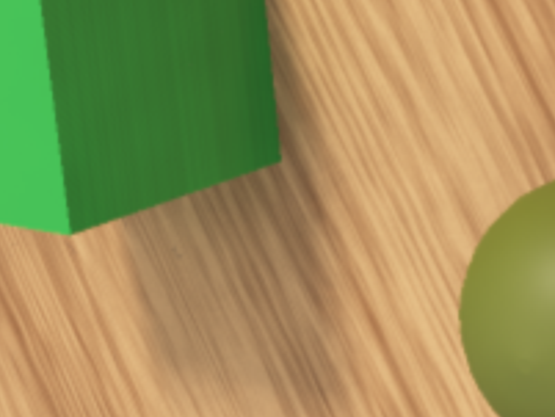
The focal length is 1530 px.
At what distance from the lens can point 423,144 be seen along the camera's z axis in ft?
0.81

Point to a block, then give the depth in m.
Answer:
(67, 53), 0.232 m

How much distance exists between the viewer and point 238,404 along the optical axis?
294mm

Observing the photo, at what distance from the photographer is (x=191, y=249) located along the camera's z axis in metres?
0.29

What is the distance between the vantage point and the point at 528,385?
195 mm

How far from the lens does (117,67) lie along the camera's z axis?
0.787 feet
